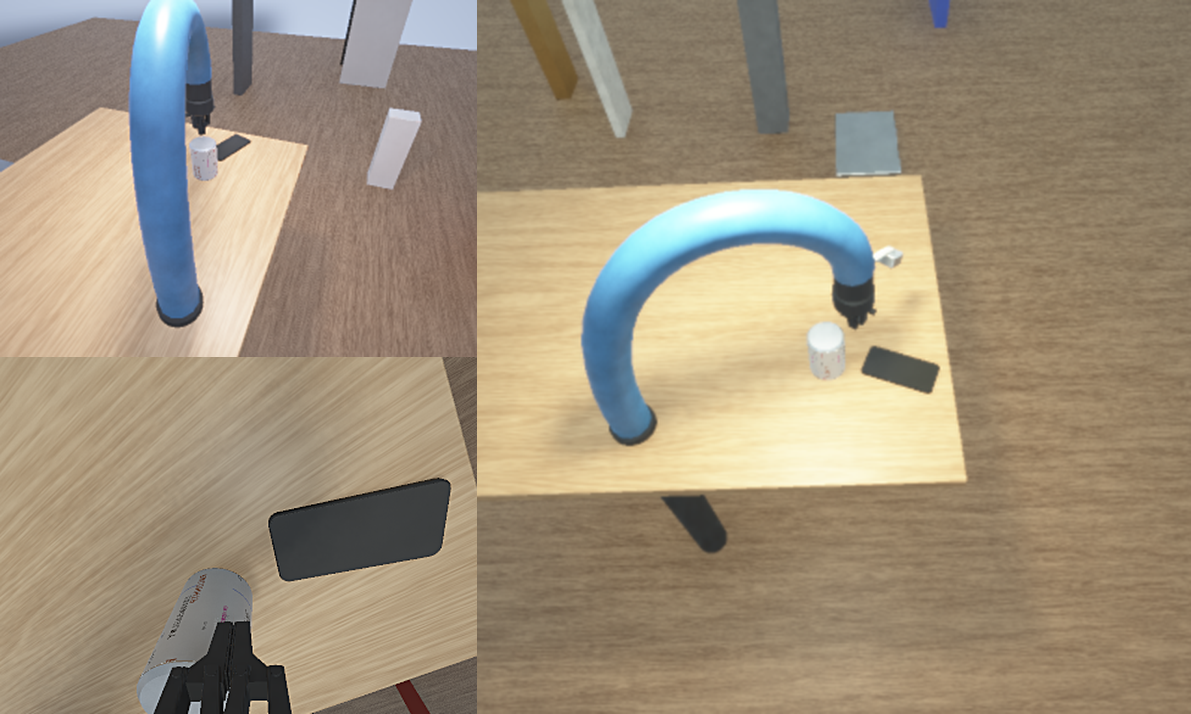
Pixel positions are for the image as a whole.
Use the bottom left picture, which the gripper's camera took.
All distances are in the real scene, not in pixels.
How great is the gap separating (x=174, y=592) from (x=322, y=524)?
0.169 metres

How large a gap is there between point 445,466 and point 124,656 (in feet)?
1.315

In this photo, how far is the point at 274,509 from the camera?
7.81 inches

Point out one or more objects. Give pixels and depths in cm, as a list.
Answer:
- can (194, 631): 15.2 cm
- phone (361, 530): 19.0 cm

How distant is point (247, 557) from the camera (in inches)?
8.69

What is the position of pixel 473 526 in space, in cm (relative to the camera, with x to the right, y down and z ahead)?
(21.6, -0.9, 18.7)

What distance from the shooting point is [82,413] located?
0.182 meters

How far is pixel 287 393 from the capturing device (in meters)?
0.162

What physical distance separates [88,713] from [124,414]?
441mm

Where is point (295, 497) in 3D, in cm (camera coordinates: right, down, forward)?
(5.2, -3.2, 19.2)

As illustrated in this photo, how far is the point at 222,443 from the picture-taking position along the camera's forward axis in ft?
0.591

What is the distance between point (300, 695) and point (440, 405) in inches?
14.37

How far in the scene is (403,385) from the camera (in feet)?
0.501

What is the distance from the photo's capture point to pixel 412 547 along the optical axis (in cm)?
19.2

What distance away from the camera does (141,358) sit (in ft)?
0.537
